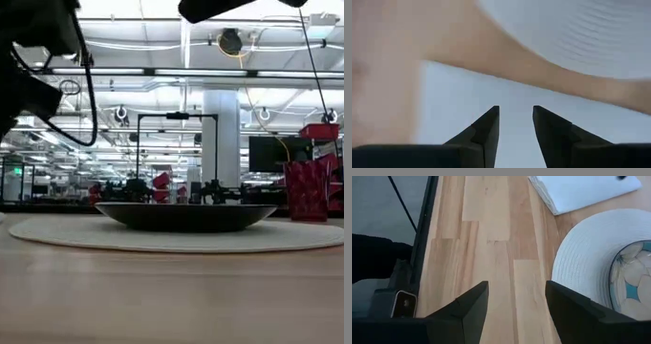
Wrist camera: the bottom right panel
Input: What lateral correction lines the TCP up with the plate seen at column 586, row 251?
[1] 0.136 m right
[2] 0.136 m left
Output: [1]
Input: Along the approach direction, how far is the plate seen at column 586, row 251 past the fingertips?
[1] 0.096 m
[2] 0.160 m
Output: [2]
